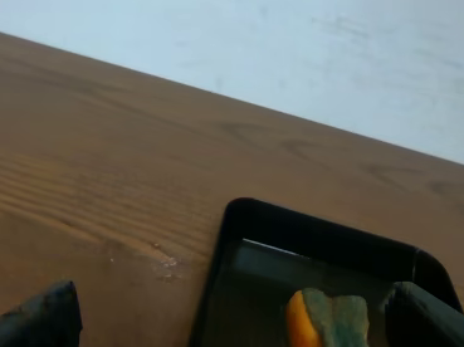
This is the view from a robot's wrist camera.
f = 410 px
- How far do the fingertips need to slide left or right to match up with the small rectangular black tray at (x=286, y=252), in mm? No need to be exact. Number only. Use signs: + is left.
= -44
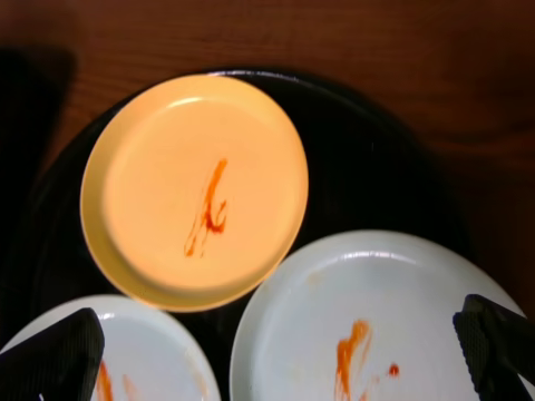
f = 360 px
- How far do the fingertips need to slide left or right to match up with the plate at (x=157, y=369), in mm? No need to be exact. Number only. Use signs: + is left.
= 82
